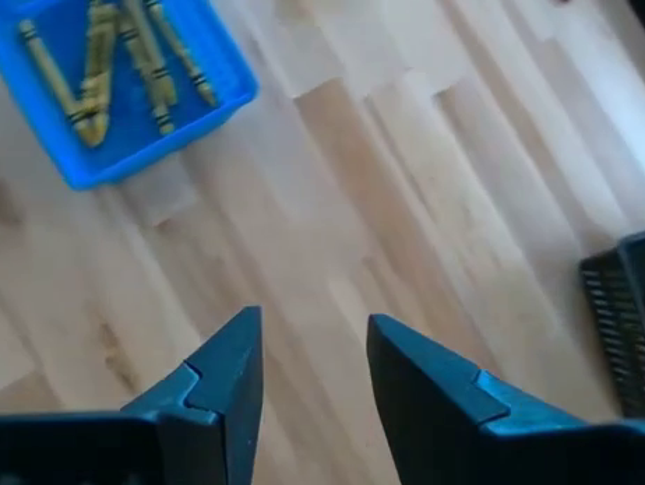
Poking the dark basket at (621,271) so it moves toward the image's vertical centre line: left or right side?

right

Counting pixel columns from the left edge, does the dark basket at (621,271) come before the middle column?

no

